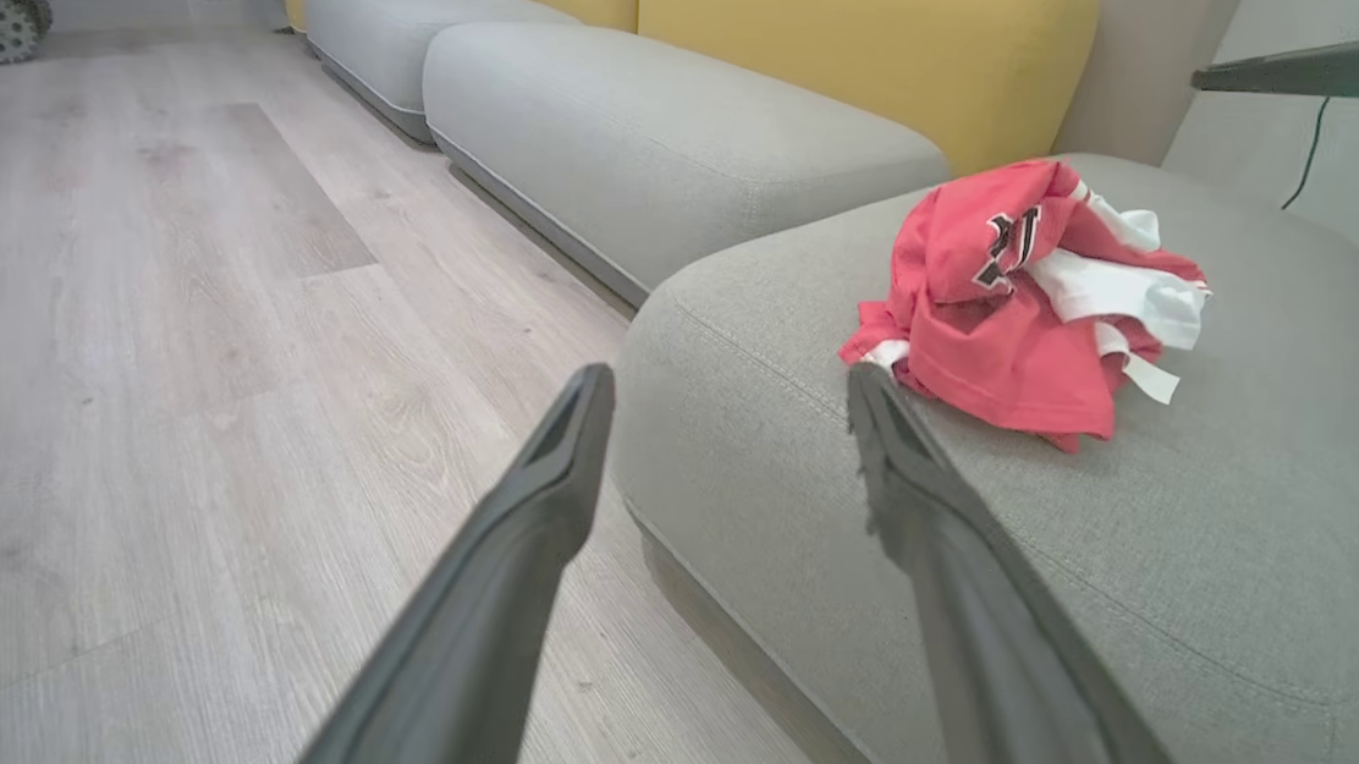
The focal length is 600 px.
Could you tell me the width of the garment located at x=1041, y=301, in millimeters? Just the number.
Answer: 181
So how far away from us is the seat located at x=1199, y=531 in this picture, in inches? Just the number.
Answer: 12.9
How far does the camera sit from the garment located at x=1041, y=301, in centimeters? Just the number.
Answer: 38.8
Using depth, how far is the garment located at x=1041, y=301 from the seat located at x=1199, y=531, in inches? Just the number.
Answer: 6.2
